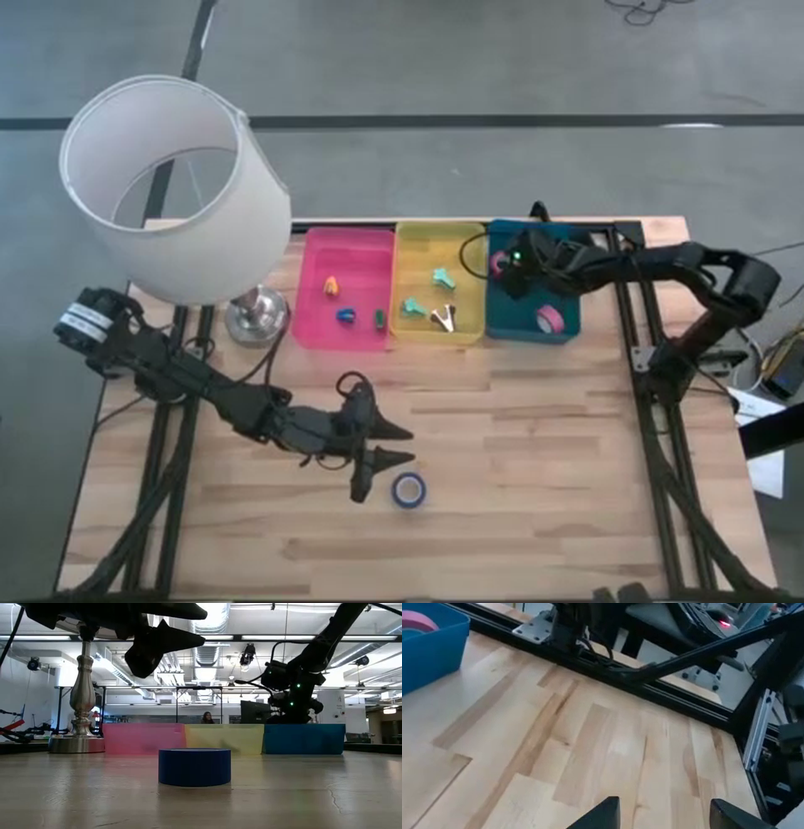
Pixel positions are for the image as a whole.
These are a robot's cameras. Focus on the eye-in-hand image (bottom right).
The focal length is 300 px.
<question>Please estimate how far the pink roll at (405, 625) lies ahead of the gripper tips along its pointing axis. [cm] Tell me briefly.</question>
<answer>That'd be 26 cm.</answer>
<question>how much to nudge the hand left or right for the pink roll at (405, 625)
[cm] Tell me briefly.</question>
<answer>Around 27 cm left.</answer>
<question>Looking at this wrist-camera photo, should the end effector go up or down to be pointed right at the pink roll at (405, 625)? Tell me briefly.</question>
<answer>Move the hand up.</answer>
